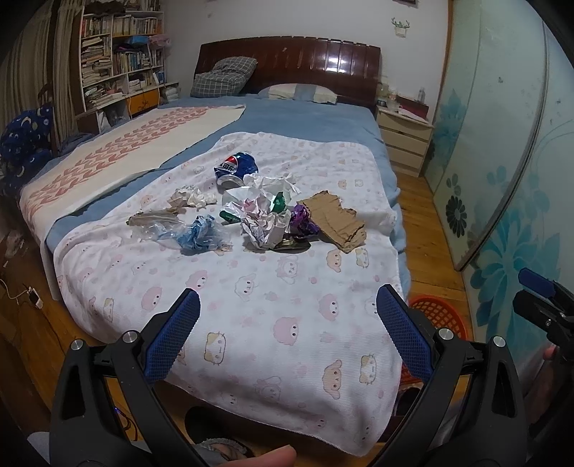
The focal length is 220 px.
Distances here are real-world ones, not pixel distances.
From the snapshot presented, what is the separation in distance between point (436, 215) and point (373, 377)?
150.8 centimetres

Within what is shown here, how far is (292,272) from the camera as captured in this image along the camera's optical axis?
26.0cm

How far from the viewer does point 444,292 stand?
2.760 feet

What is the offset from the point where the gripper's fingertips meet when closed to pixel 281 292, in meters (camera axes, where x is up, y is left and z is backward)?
(-0.034, 0.008, -0.106)

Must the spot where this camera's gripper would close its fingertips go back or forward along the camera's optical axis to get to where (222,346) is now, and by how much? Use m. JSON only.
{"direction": "forward", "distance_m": 0.046}

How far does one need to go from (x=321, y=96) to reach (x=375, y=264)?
1564 mm

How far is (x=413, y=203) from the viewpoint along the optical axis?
4.543 ft

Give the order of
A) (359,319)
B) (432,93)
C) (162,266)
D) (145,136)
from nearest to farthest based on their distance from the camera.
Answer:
1. (359,319)
2. (162,266)
3. (145,136)
4. (432,93)

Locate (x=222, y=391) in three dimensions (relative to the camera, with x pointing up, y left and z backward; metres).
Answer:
(-0.168, 0.069, -0.178)

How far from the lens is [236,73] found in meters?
1.548

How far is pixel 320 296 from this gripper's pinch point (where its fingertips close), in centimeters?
12.3

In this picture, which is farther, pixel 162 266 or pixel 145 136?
pixel 145 136

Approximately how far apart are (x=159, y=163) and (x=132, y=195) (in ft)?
0.691

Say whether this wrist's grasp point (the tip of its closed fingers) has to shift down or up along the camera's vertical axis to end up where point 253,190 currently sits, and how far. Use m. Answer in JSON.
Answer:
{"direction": "up", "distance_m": 0.100}

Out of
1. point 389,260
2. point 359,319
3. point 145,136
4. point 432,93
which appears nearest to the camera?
point 359,319

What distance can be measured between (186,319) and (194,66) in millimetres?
2792

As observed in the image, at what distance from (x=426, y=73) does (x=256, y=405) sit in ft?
7.891

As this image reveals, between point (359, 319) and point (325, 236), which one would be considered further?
point (325, 236)

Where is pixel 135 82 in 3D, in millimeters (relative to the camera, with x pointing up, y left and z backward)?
(1624, 1686, -1576)

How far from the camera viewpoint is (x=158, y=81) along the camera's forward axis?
173.6 cm

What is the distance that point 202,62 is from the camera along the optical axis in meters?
1.724

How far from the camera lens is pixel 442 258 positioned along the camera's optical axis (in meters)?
1.008

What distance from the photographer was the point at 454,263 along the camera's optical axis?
3.173 feet

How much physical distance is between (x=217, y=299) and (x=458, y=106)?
1.885 metres

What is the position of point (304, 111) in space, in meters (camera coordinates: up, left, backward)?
(0.682, -0.091, -1.147)

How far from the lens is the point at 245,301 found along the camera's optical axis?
220 mm
